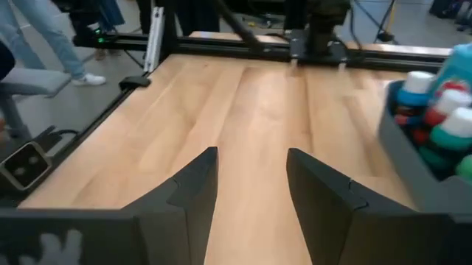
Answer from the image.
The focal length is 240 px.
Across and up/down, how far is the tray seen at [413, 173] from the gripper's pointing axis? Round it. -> right 0.19 m, then down 0.08 m
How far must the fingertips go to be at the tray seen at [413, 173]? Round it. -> 0.25 m
